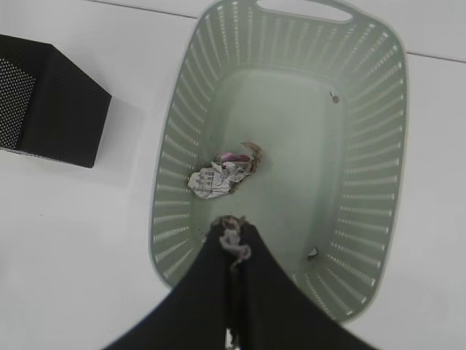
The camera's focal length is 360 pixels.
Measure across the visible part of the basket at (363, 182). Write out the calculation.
Actual span ≈ 15.9 cm
Edges: (164, 125), (401, 175)
Apparent span = sqrt((401 - 164)^2 + (175 - 125)^2) = 242 px
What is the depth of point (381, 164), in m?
0.259
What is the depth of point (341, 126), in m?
0.324
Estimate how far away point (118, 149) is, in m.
0.330
